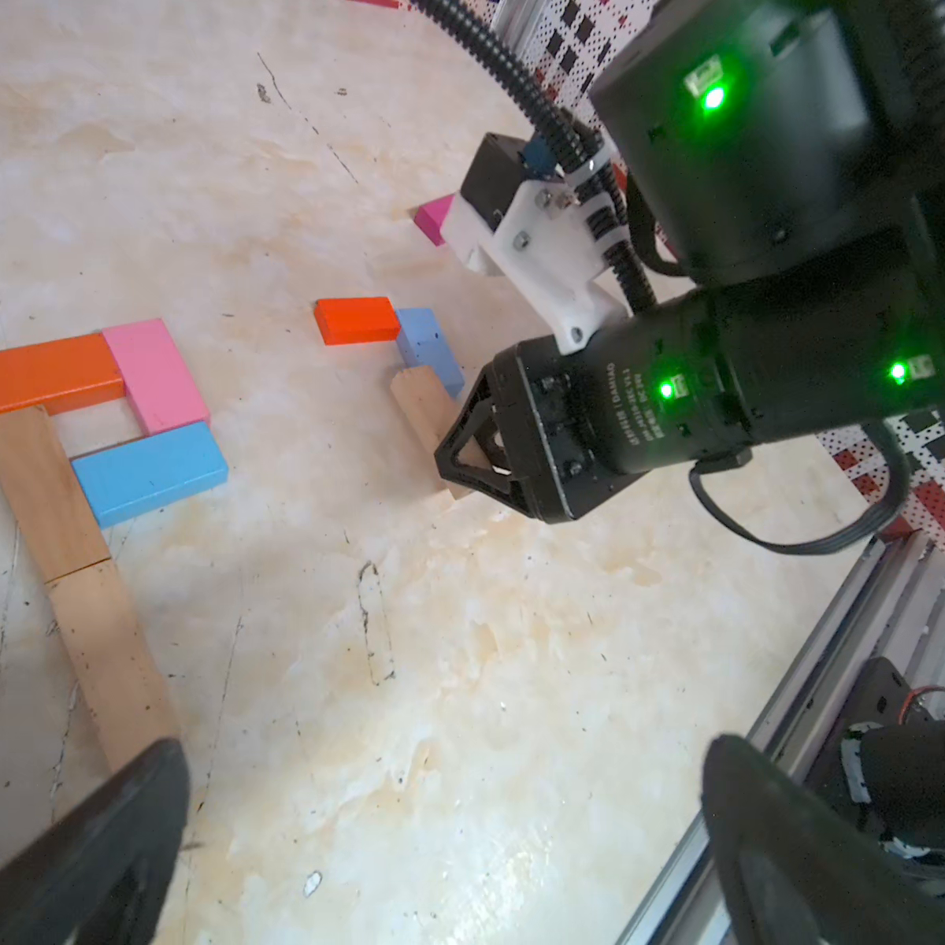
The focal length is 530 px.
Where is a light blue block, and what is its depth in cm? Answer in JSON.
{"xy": [155, 470], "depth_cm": 24.2}
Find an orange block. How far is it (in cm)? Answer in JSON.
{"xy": [65, 376], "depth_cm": 24.4}
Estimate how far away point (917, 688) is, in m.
0.416
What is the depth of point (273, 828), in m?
0.212
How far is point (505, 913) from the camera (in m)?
0.232
